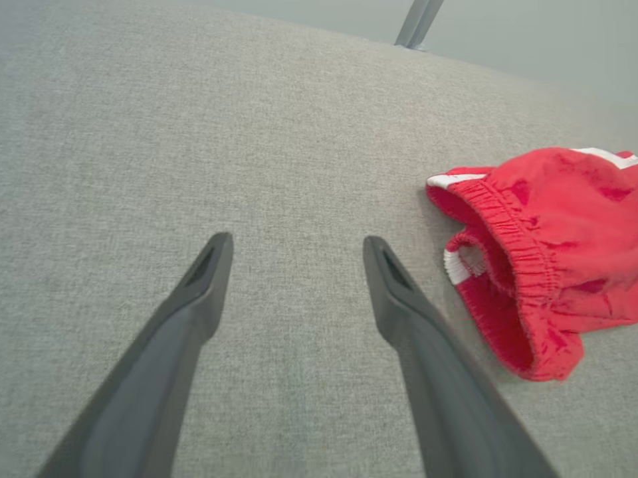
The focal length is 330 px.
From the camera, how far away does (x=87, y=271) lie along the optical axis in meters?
0.147

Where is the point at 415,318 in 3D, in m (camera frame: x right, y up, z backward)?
(0.022, -0.018, -0.078)

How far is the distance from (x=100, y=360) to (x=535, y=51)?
0.939m

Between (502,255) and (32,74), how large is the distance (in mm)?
332

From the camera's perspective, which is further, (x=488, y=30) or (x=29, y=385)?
(x=488, y=30)

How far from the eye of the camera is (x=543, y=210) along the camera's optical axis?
0.219 metres

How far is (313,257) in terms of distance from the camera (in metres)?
0.186

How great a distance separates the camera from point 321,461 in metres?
0.144

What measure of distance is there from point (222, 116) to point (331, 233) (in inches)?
4.52

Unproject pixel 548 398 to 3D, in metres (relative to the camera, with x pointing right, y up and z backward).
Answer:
(0.128, -0.089, -0.191)

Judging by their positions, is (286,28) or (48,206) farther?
(286,28)

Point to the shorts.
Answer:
[575, 252]

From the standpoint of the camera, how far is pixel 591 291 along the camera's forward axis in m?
0.198

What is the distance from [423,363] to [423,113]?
10.49 inches

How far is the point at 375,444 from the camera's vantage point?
0.154 metres

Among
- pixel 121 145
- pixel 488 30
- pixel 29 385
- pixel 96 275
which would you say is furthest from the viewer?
pixel 488 30

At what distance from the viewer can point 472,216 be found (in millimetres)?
211

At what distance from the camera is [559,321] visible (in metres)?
0.193
